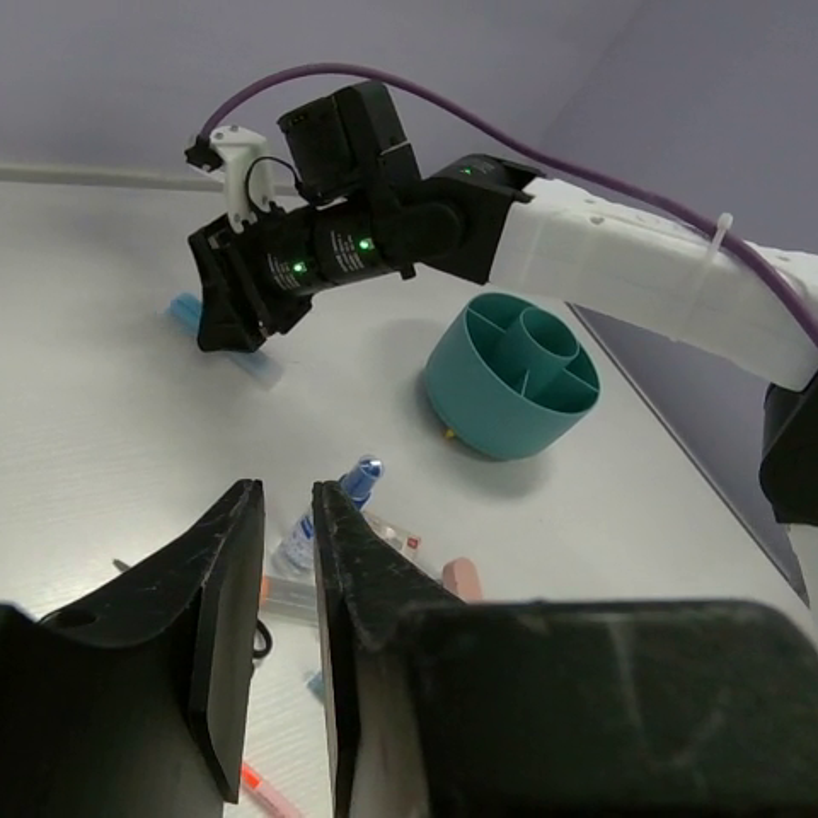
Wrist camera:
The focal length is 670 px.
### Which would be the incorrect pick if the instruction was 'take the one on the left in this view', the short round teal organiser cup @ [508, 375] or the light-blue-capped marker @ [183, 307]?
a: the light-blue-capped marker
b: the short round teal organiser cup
b

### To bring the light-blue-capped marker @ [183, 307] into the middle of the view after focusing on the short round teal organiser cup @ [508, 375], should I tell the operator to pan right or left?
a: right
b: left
b

